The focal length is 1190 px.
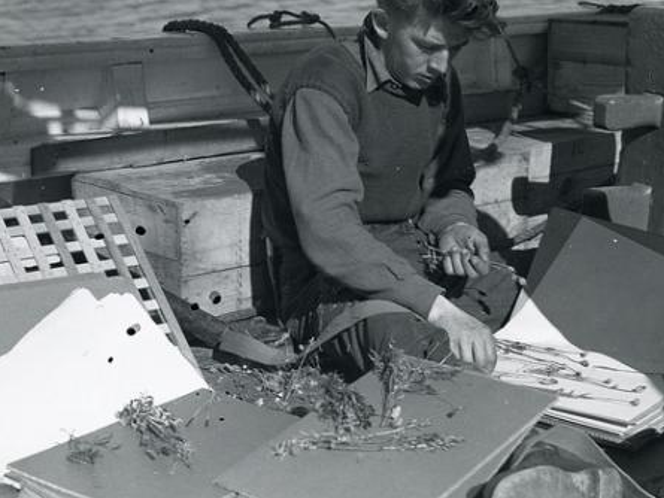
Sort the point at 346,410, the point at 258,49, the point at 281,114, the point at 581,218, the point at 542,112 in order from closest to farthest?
the point at 346,410 < the point at 281,114 < the point at 581,218 < the point at 258,49 < the point at 542,112

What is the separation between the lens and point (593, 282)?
4094 mm

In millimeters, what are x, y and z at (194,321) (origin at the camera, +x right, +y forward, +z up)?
(-443, 3863, -233)

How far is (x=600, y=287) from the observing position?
4067 millimetres

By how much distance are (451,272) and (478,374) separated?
65 cm

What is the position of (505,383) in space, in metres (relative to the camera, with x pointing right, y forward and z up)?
(0.45, 3.11, -0.35)

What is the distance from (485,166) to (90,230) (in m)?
1.74

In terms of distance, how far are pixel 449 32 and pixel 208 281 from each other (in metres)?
1.30

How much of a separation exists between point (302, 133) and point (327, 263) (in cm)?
38

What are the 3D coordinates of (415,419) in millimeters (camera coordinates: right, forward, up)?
(208, 2977, -426)

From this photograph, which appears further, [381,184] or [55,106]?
[55,106]

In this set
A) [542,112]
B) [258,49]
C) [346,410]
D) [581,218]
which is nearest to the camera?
[346,410]

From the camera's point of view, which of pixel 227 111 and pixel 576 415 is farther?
pixel 227 111

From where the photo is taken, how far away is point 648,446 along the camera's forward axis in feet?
11.0

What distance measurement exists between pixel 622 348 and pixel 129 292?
1.58 m

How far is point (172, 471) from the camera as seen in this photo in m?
2.85

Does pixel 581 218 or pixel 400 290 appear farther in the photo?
pixel 581 218

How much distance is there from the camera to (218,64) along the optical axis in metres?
5.11

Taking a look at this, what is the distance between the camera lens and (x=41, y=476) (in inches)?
110

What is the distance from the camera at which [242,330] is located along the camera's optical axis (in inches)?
160

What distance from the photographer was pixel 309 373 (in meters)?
3.62

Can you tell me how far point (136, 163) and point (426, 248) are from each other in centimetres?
138

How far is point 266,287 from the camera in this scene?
169 inches
